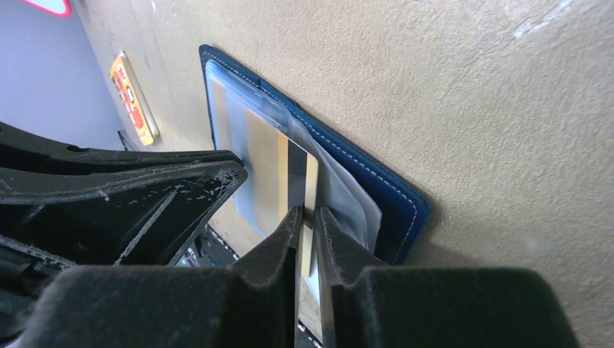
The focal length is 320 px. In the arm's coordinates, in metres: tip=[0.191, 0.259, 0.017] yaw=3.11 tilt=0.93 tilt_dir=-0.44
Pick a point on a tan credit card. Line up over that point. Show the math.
Tan credit card: at (284, 166)
Spot straight below the gripper: (309, 211)
Error right in the image ≈ -0.017 m
Error up in the image ≈ 0.018 m
Image right, in the arm's axes = (cos(yaw), sin(yaw)) = (cos(3.11), sin(3.11)) = (-1.000, 0.032)
Image up, in the arm's axes = (-sin(yaw), cos(yaw)) = (-0.032, -1.000)
Move = error right × image right + error up × image up = -0.017 × (-1.000, 0.032) + 0.018 × (-0.032, -1.000) = (0.016, -0.019) m
Target = tip + move = (0.191, 0.259) + (0.016, -0.019) = (0.207, 0.240) m
Length of the move = √(0.016² + (-0.019)²) = 0.025 m
Lined up to begin with (within 0.02 m)? 0.025 ≥ 0.02, so no
